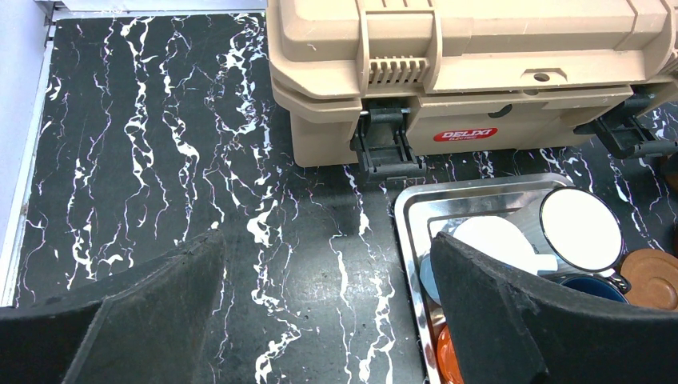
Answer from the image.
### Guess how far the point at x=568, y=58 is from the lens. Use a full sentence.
The point at x=568, y=58 sits 28.7 centimetres from the camera.

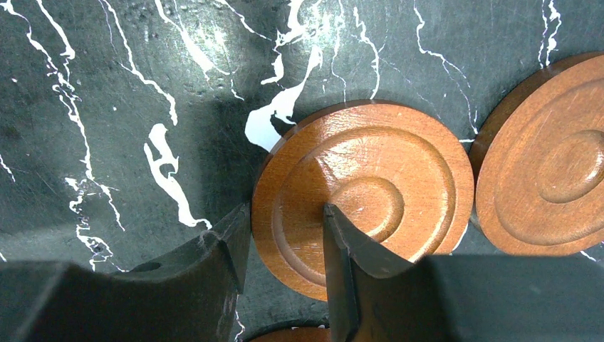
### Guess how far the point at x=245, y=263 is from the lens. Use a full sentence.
The point at x=245, y=263 sits 12.6 centimetres from the camera.

